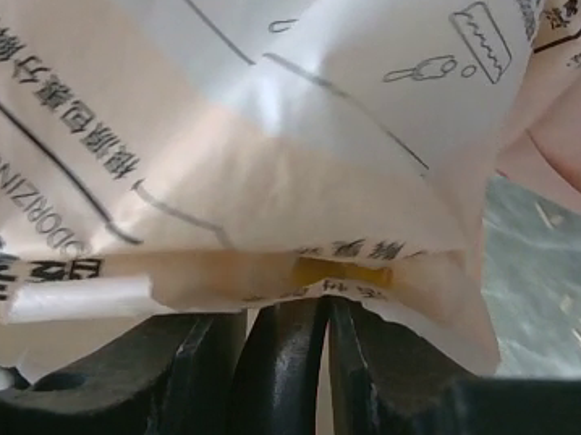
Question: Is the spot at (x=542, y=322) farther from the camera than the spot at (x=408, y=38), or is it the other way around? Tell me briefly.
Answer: The spot at (x=542, y=322).

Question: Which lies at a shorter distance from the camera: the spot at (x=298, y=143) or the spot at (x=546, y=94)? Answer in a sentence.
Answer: The spot at (x=298, y=143) is nearer the lens.

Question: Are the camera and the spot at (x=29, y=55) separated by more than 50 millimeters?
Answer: yep

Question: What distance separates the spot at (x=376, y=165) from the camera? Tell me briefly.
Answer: 104 millimeters.

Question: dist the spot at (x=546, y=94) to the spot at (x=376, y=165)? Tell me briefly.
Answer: About 42 millimeters.

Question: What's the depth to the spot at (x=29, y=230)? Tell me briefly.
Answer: Approximately 99 millimeters.

